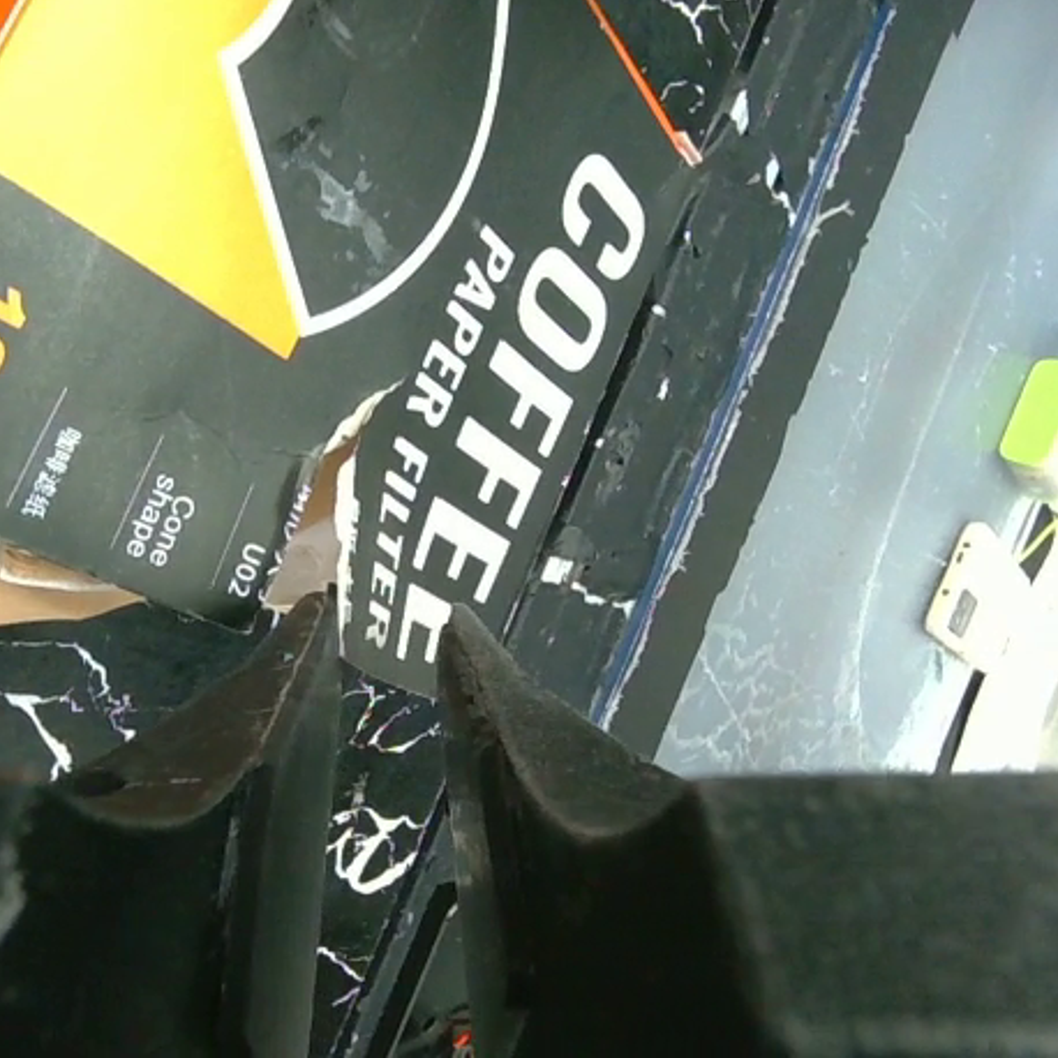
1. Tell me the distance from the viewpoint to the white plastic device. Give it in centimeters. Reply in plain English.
From the viewpoint of this photo, the white plastic device is 62.0 cm away.
